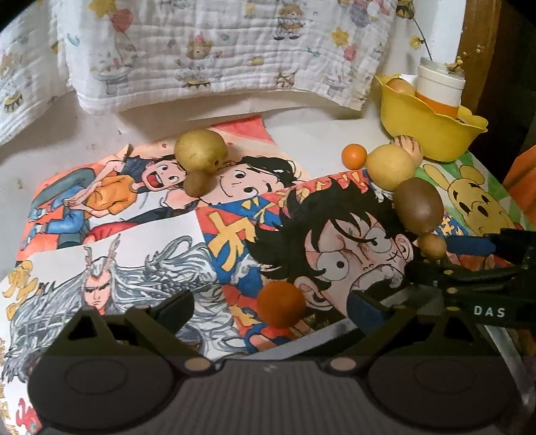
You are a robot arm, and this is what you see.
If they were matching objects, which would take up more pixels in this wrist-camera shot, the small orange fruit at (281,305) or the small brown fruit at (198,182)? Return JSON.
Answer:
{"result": "the small orange fruit"}
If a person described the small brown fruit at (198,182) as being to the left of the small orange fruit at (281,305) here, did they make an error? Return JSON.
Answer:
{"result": "no"}
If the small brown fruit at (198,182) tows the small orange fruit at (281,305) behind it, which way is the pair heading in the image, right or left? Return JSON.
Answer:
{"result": "left"}
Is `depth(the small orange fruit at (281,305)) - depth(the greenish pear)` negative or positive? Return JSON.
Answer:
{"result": "negative"}
